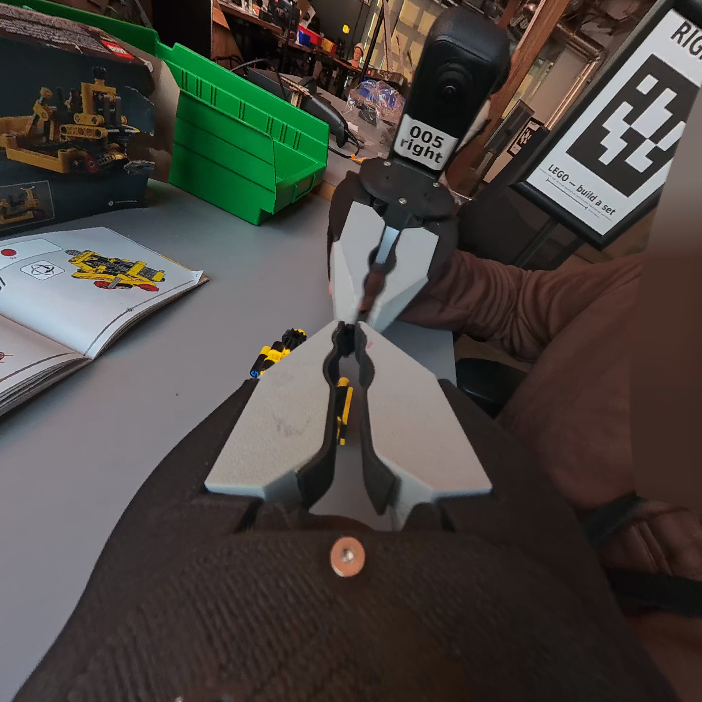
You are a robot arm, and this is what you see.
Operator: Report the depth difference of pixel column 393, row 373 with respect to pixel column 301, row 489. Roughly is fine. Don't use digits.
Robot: Three centimetres.
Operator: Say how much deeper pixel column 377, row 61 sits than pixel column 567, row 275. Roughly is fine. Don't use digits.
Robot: Three hundred ninety-four centimetres.
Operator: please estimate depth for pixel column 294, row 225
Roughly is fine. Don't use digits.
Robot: Forty-one centimetres.
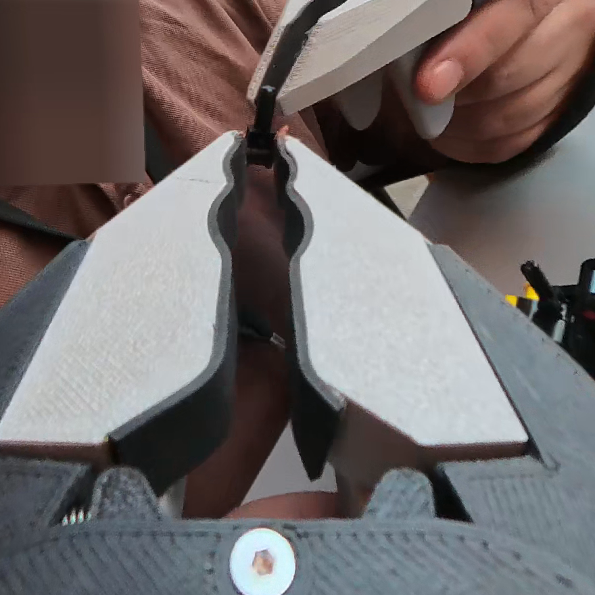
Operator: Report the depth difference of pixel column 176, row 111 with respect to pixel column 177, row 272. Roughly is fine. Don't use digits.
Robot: Twenty-one centimetres.
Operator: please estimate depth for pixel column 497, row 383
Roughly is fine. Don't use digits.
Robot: Eight centimetres.
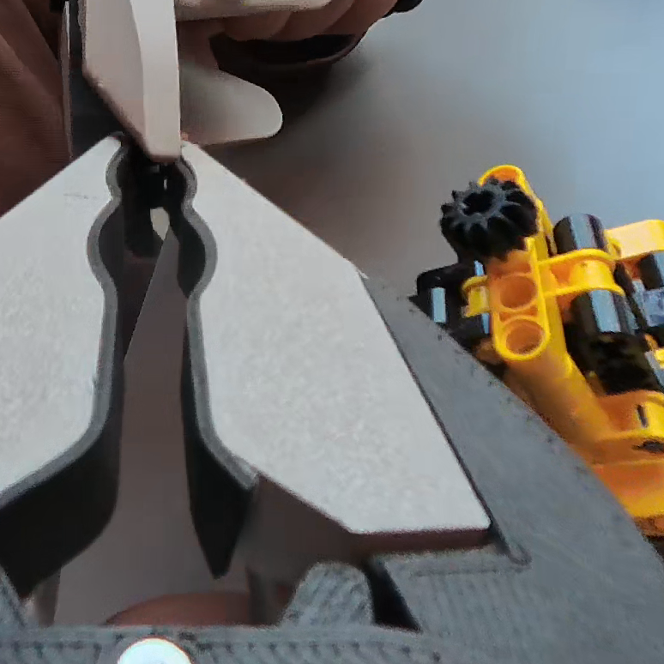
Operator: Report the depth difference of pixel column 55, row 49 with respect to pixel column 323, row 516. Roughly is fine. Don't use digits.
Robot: Twenty-seven centimetres.
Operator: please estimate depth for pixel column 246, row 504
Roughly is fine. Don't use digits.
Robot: Seven centimetres.
